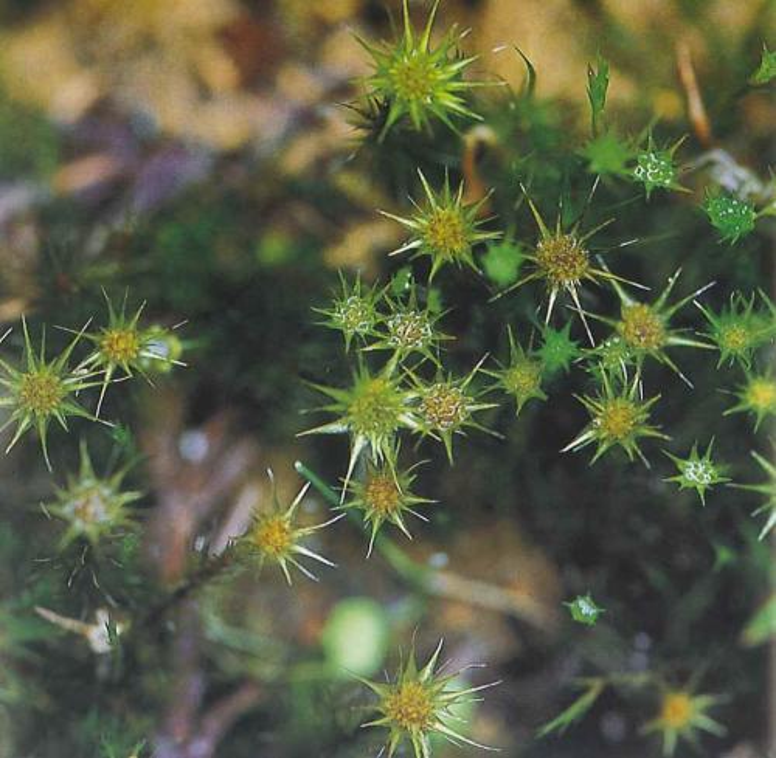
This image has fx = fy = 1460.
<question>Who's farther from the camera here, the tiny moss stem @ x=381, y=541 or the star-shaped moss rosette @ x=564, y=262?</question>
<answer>tiny moss stem</answer>
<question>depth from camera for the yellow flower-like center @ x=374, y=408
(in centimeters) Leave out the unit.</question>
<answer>12.4</answer>
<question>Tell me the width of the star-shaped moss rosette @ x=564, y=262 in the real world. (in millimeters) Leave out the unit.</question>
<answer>14</answer>
